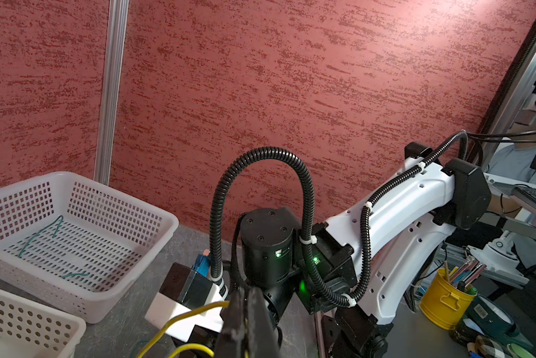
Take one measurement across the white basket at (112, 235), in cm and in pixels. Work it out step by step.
Physical size ≈ 26.9 cm
Edge pixels: (22, 289), (79, 175)
Size in the image = √((79 − 22)² + (289 − 175)²) = 127 px
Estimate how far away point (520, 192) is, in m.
0.571
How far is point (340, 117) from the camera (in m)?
0.694
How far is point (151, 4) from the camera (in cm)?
69.8
